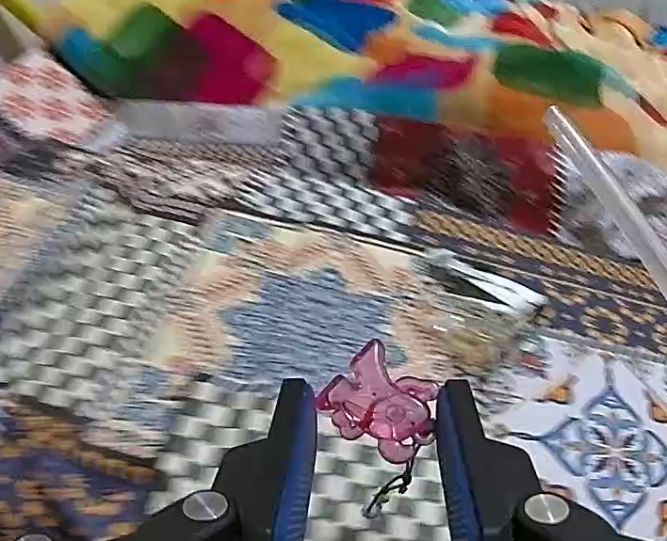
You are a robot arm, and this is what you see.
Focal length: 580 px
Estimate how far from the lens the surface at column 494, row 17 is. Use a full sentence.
The scene depth at the surface at column 494, row 17 is 0.949 metres.
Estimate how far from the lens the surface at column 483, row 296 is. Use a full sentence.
The scene depth at the surface at column 483, row 296 is 0.428 metres.
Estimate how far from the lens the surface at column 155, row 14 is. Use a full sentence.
The scene depth at the surface at column 155, row 14 is 0.700 metres.
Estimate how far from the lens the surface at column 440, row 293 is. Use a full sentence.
The scene depth at the surface at column 440, row 293 is 0.461 metres.
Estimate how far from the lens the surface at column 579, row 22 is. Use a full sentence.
The scene depth at the surface at column 579, row 22 is 1.174 metres.
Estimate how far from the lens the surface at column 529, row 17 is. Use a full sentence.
The scene depth at the surface at column 529, row 17 is 1.027 metres.
